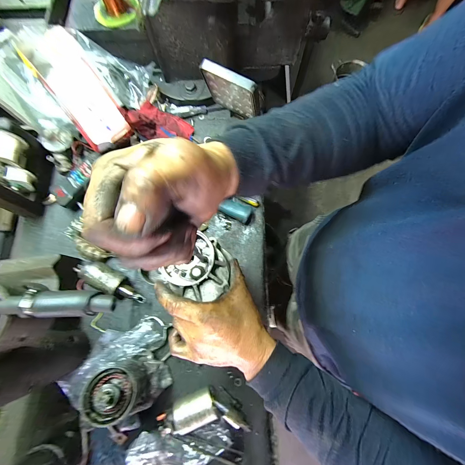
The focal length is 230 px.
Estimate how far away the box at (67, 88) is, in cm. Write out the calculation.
Edge pixels: (19, 33), (111, 147)
True size ~ 30.7 cm
Size in pixels = sqrt((111 - 19)**2 + (147 - 33)**2) = 146 px
Distance = focal length * true size / size in pixels = 230 * 30.7 / 146 = 48.4 cm
